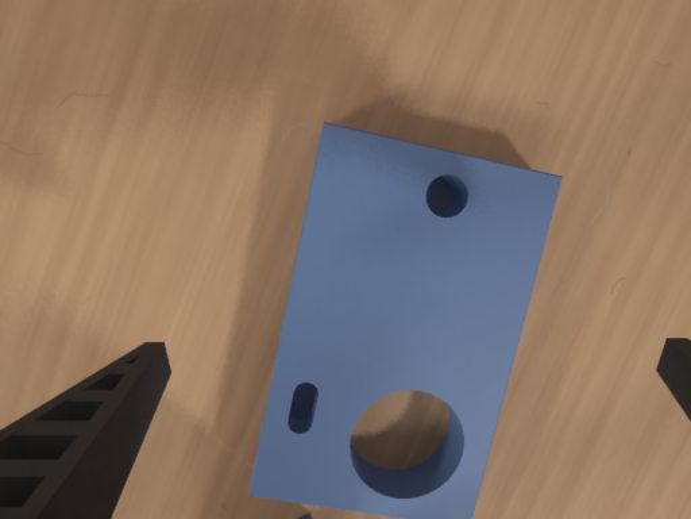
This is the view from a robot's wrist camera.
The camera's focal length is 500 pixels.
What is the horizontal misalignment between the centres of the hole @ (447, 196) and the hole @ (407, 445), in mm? 71 mm
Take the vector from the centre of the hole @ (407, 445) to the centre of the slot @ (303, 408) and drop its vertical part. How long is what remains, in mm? 32 mm
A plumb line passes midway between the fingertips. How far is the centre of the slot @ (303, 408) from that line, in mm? 35 mm
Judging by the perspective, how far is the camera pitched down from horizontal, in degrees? 81 deg
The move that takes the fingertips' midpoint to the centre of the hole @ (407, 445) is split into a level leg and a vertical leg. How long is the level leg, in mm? 39 mm
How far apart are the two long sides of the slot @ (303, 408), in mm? 7 mm
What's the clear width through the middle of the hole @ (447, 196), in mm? 11 mm
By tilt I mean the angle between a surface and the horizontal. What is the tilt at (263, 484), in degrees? 0 deg
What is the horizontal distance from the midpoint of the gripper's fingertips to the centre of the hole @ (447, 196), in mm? 36 mm
